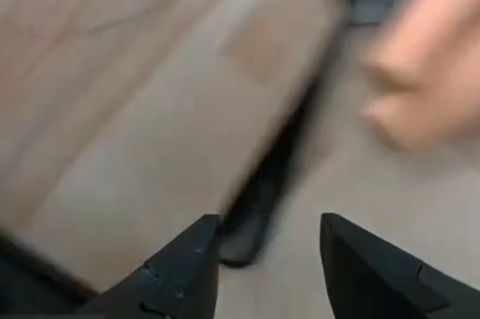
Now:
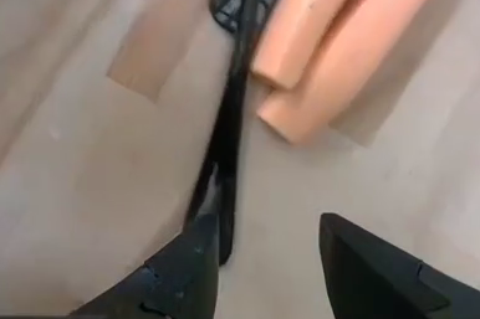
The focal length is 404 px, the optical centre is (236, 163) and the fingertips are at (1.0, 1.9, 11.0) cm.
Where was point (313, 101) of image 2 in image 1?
[434, 108]
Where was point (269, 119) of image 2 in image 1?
[378, 118]
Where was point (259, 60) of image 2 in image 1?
[380, 53]
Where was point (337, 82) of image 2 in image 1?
[467, 91]
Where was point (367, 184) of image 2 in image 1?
[476, 212]
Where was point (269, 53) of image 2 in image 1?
[393, 48]
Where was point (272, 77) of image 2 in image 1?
[397, 70]
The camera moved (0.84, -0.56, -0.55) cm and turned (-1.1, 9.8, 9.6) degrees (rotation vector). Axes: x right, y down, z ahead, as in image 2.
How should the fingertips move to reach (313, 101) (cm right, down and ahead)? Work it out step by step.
Match in image 1: (434, 108)
Lens distortion: small
With the camera's turn undone = (434, 108) rotated by (1.1, -9.8, -9.6) degrees = (343, 79)
Parallax in x = 343 - 313 = 30 px
Pixels from centre = 343 - 236 = 107 px
Depth = (focal length · move right - pixels from centre · move ahead) / parallax = (404 · 0.84 - 107 · (-0.55)) / 30 = (339.36 - (-58.85)) / 30 = 398.21 / 30 = 13.3 cm
Right of the camera = (x - centre x) · depth / focal length = (313 - 236) · 13.3 / 404 = 2.5 cm
Down from the camera = (y - centre y) · depth / focal length = (101 - 163) · 13.3 / 404 = -2.0 cm
From the fingertips = (right, down, depth) - fingertips = (2.5, -2.0, 13.3) - (1.0, 1.9, 11.0) = (1.5, -3.9, 2.3) cm
Would the fingertips close on that exact spot? no
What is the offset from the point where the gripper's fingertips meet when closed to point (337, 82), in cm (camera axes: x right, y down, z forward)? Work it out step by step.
Match in image 1: (467, 91)
Lens distortion: small
With the camera's turn undone = (467, 91) rotated by (1.1, -9.8, -9.6) degrees = (369, 59)
Parallax in x = 369 - 337 = 32 px
Pixels from centre = 369 - 236 = 133 px
Depth = (focal length · move right - pixels from centre · move ahead) / parallax = (404 · 0.84 - 133 · (-0.55)) / 32 = (339.36 - (-73.15)) / 32 = 412.51 / 32 = 12.9 cm
Right of the camera = (x - centre x) · depth / focal length = (337 - 236) · 12.9 / 404 = 3.2 cm
Down from the camera = (y - centre y) · depth / focal length = (82 - 163) · 12.9 / 404 = -2.6 cm
From the fingertips = (right, down, depth) - fingertips = (3.2, -2.6, 12.9) - (1.0, 1.9, 11.0) = (2.2, -4.5, 1.9) cm
Would the fingertips close on that exact spot? no
